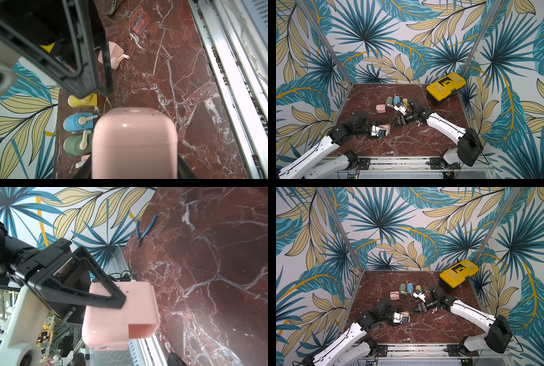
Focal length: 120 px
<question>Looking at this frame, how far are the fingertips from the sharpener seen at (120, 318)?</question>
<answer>1.3in.</answer>
